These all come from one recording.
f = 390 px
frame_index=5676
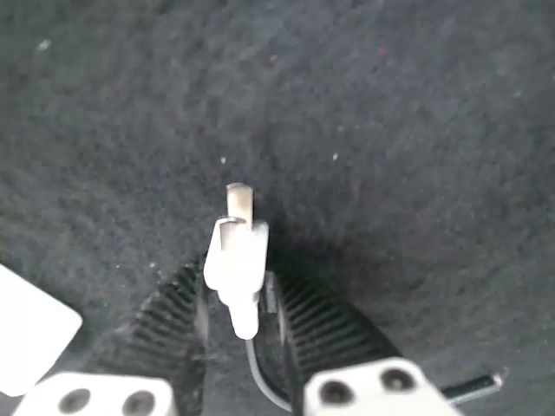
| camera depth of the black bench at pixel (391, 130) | 9 centimetres |
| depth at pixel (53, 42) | 8 centimetres |
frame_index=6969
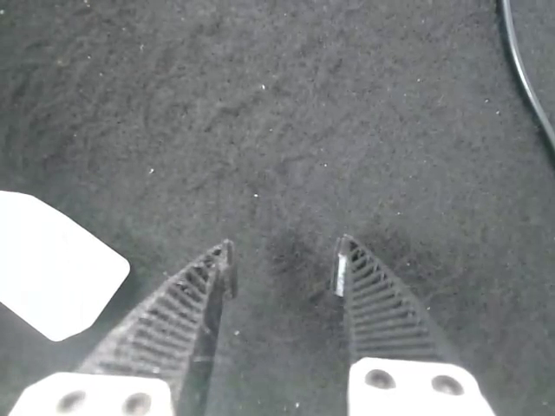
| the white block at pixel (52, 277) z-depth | 14 centimetres |
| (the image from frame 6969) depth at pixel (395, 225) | 14 centimetres |
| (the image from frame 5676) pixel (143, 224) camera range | 11 centimetres |
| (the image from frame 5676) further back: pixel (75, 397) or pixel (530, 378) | Pixel (530, 378) |
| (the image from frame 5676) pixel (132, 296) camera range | 12 centimetres |
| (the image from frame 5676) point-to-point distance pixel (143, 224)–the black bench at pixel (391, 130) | 7 centimetres |
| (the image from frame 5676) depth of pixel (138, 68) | 9 centimetres |
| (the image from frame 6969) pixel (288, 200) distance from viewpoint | 14 centimetres |
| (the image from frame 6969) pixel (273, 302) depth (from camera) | 14 centimetres |
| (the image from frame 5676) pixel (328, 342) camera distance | 9 centimetres |
